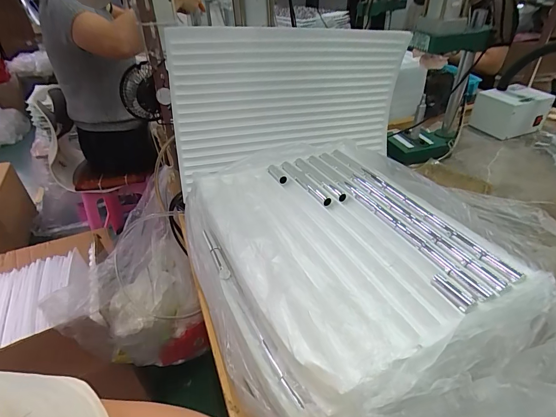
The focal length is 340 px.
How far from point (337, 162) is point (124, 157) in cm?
94.8

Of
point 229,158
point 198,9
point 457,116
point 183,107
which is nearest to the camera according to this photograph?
point 183,107

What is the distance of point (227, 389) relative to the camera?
1.328ft

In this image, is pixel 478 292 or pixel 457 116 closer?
pixel 478 292

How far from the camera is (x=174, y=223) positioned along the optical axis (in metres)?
0.766

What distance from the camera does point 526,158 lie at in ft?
2.874

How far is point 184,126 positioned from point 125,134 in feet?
2.269

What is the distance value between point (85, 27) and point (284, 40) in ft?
2.198

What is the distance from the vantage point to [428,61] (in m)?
0.741

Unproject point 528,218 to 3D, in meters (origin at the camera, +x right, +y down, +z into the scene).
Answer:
(0.448, 0.019, 0.599)

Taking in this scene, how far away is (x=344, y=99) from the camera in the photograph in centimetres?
74.3

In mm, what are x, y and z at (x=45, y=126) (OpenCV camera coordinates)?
(-1047, -369, 1512)

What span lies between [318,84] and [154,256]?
591 millimetres

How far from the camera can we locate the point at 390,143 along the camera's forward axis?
2.786 ft

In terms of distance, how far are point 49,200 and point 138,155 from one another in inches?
30.78

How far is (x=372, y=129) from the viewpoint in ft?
2.618

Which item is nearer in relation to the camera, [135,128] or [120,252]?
[120,252]

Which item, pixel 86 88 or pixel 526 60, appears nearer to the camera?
pixel 526 60

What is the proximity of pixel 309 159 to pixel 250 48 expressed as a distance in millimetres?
227

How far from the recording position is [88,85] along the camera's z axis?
1.097 m

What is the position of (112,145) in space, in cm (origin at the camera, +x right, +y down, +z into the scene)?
(-61.5, -23.6, 124.8)

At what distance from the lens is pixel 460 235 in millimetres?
473

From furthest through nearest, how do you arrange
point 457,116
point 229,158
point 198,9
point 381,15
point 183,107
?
point 381,15
point 198,9
point 457,116
point 229,158
point 183,107
